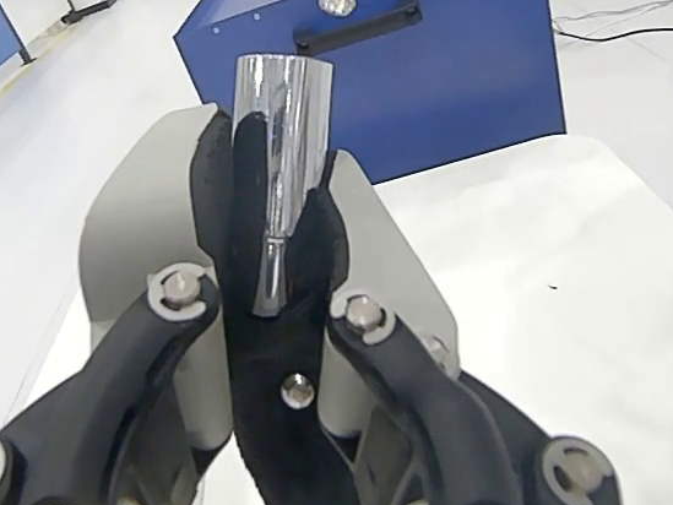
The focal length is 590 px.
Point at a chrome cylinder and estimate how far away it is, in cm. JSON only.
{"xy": [288, 91], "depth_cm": 12.0}
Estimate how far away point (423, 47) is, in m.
0.643
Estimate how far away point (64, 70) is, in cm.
458.6
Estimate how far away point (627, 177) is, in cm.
52.6
